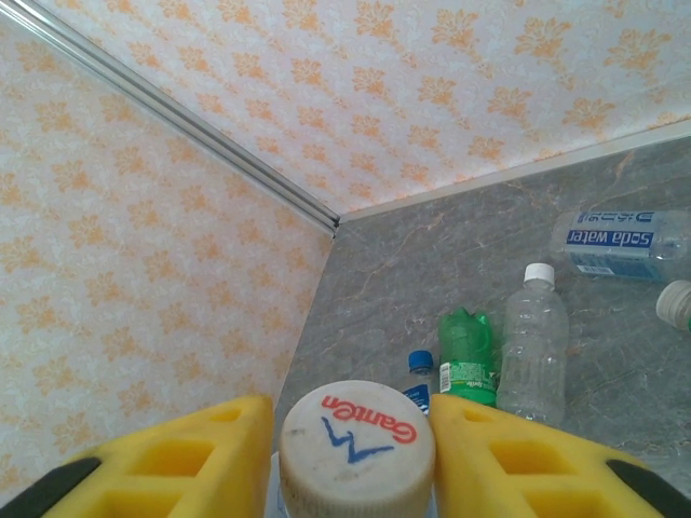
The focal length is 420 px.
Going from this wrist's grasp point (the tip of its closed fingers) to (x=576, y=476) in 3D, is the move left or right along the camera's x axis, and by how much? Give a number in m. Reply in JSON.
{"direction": "right", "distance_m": 0.032}

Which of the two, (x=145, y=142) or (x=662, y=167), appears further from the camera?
(x=145, y=142)

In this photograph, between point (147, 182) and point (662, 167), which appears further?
point (147, 182)

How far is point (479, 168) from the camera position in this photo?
2.208 ft

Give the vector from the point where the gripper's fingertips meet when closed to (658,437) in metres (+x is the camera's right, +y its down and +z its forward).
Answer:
(0.259, 0.118, 0.258)

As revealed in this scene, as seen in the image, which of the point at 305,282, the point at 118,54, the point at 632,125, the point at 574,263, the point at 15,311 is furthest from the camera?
the point at 305,282

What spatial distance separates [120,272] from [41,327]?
134 mm

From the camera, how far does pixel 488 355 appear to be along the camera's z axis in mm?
468

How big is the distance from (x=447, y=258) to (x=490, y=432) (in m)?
0.570

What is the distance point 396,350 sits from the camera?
0.616 meters

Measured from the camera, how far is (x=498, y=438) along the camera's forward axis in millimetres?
71

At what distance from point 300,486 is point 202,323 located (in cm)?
75.2

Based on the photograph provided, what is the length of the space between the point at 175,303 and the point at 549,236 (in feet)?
2.006

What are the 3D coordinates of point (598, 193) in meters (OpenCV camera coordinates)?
(0.295, -0.073, 0.497)

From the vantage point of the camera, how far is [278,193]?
894mm

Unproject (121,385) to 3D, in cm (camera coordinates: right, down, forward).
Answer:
(-37.1, 21.2, 67.9)

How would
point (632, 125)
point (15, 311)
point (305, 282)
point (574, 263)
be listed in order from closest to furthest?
1. point (574, 263)
2. point (632, 125)
3. point (15, 311)
4. point (305, 282)

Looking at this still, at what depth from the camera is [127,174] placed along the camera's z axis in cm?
71.8

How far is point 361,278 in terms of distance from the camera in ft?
2.510

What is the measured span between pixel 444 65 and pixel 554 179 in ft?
0.679

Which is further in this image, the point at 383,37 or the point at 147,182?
the point at 147,182

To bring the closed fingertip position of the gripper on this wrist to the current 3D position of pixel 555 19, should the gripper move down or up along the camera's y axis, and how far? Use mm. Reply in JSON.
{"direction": "up", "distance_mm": 279}

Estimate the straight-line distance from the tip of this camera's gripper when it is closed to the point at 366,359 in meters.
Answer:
0.575

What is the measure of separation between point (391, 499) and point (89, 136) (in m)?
0.790

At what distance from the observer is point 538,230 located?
53.4 cm

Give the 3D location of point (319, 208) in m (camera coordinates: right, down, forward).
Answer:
(-0.069, -0.104, 0.942)

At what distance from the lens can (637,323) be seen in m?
0.402
